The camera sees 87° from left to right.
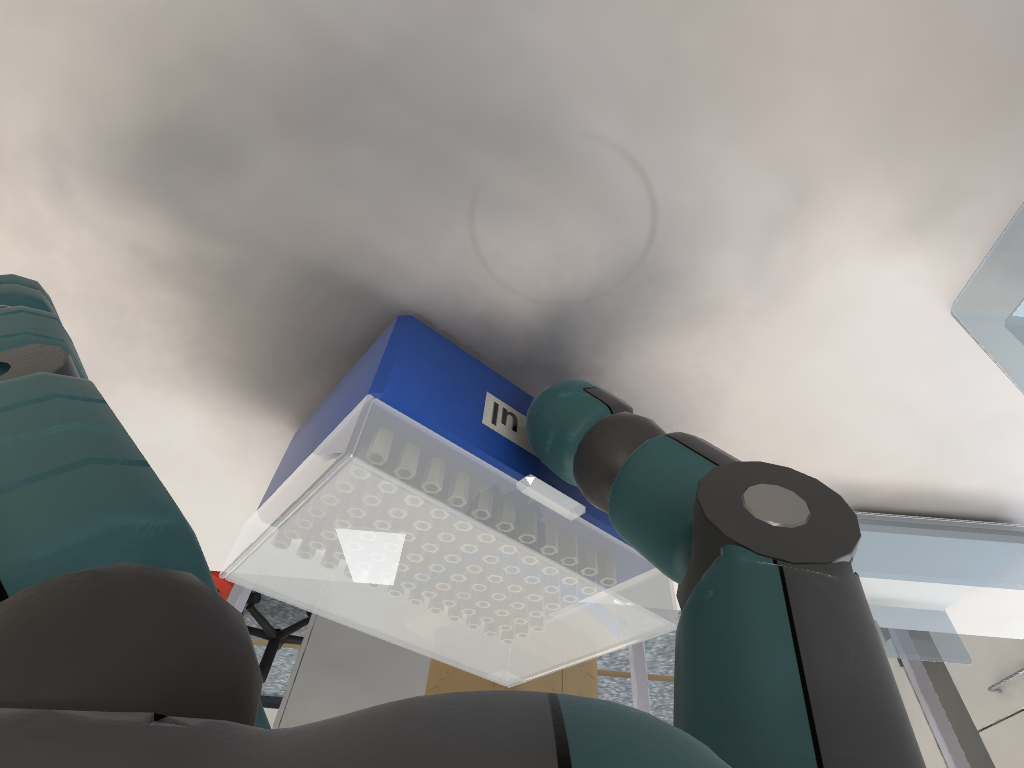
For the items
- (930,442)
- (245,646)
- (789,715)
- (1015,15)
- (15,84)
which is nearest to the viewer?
(245,646)

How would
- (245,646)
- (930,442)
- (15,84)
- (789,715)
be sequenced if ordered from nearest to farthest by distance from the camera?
1. (245,646)
2. (789,715)
3. (15,84)
4. (930,442)

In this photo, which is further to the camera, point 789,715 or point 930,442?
point 930,442

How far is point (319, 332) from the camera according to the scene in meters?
0.183

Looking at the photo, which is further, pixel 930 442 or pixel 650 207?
pixel 930 442

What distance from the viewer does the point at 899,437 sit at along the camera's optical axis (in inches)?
7.73

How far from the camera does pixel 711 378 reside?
184 mm

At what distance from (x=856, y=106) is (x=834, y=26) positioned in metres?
0.019

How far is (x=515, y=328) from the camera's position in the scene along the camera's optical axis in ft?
0.576

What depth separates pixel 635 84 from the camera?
4.95 inches

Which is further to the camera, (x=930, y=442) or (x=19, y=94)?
(x=930, y=442)

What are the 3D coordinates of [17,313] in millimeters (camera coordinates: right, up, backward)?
(-95, 14, -104)

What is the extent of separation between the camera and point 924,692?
5.829ft

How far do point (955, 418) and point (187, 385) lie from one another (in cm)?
27.8

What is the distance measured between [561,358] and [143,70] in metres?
0.136

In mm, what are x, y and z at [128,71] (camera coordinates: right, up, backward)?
(-94, 76, -132)

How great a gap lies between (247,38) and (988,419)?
25.3 cm

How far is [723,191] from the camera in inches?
5.55

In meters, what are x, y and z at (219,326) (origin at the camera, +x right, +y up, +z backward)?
(-0.100, 0.020, -0.184)

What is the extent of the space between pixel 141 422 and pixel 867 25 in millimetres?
268

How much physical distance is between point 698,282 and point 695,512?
0.074 metres

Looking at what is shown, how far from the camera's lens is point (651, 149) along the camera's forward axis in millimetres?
135

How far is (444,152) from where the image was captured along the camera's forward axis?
139mm
